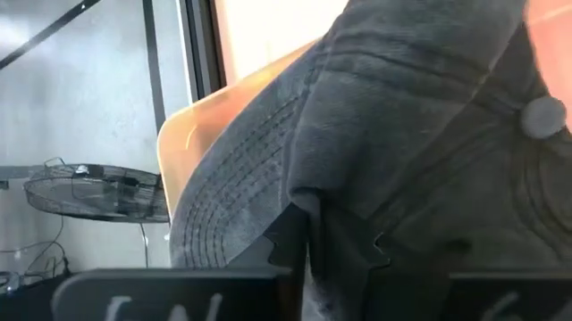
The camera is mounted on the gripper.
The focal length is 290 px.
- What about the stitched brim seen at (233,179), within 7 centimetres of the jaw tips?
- Yes.
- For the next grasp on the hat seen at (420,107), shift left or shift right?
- That's right.
